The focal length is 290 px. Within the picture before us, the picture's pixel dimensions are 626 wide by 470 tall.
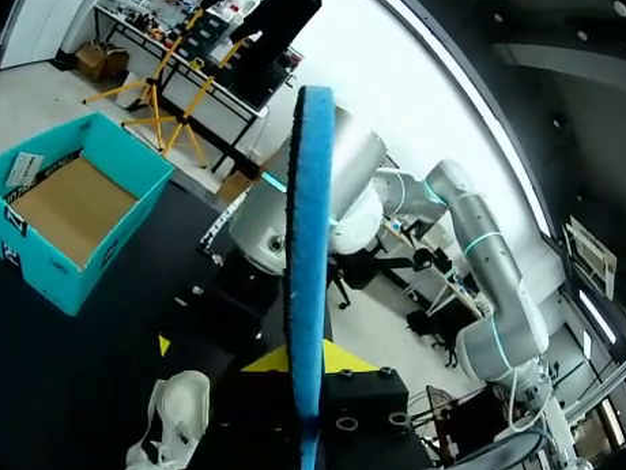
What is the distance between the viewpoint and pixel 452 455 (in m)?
0.849

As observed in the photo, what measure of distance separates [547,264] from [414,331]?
3.178 meters

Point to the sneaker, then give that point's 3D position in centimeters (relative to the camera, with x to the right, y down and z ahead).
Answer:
[172, 436], at (-20.3, 29.3, 30.4)

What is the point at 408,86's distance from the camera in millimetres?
2764

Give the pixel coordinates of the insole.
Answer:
(310,308)

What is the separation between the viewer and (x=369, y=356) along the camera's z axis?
8.009ft

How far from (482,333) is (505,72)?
315.7 centimetres

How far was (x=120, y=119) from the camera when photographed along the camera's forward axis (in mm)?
2070

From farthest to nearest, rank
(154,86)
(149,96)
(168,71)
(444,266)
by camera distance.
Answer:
(444,266) → (168,71) → (149,96) → (154,86)

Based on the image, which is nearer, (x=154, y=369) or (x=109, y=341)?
(x=109, y=341)

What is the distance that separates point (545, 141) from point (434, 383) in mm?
3310

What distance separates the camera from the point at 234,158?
3089 millimetres

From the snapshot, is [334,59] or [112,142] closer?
[112,142]

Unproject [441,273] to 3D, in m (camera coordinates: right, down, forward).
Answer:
(1.716, 0.512, 3.553)

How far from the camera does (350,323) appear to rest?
260.8 centimetres

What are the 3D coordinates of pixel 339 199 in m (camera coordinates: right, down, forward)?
(0.026, -0.035, 0.280)

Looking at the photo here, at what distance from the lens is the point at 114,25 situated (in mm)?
2098

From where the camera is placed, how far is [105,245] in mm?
382

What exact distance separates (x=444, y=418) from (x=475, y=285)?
12.110ft
